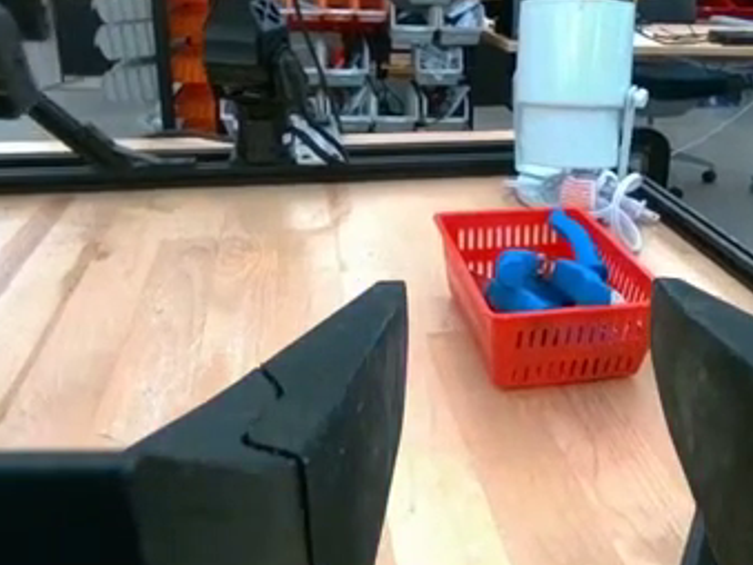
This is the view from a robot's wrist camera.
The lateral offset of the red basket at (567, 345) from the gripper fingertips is 4.9 centimetres to the right.
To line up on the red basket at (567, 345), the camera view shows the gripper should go down.
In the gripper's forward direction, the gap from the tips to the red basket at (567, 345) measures 25.4 centimetres.
